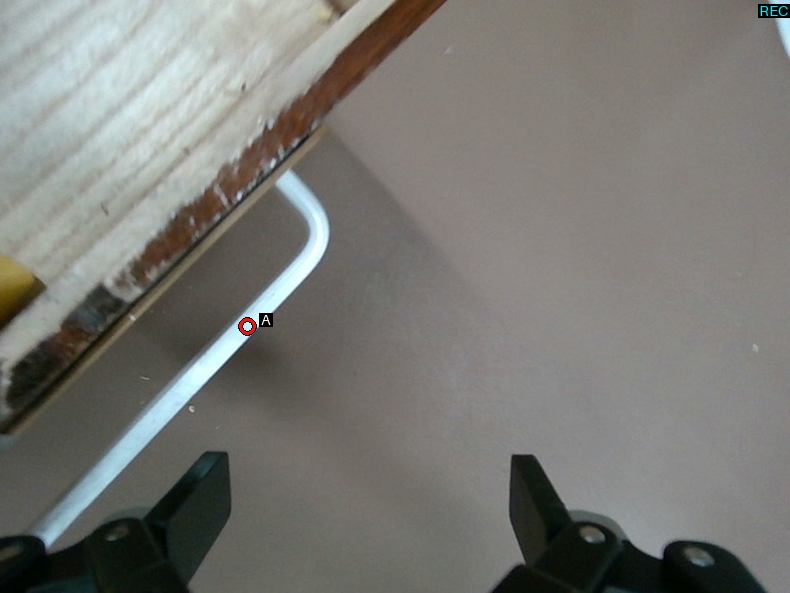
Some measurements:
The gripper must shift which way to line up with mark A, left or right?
left

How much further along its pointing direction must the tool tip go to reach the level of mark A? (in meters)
0.143 m

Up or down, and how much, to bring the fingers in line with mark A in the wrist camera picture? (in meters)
up 0.034 m

